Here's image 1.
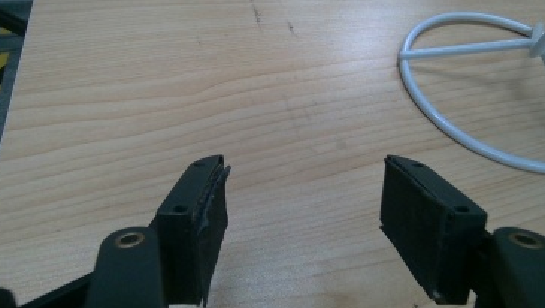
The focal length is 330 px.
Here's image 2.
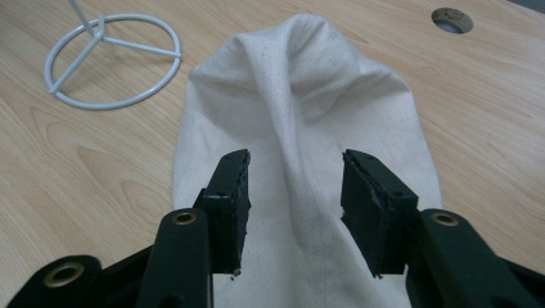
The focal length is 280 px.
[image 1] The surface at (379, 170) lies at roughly 166mm from the camera.
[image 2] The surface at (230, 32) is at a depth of 317mm.
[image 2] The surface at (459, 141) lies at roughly 256mm from the camera.
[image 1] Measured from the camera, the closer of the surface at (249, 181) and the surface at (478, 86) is the surface at (249, 181).
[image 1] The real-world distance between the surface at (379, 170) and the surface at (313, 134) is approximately 39mm.
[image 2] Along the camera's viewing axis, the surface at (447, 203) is 226mm out.
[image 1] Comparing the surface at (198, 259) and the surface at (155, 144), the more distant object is the surface at (155, 144).
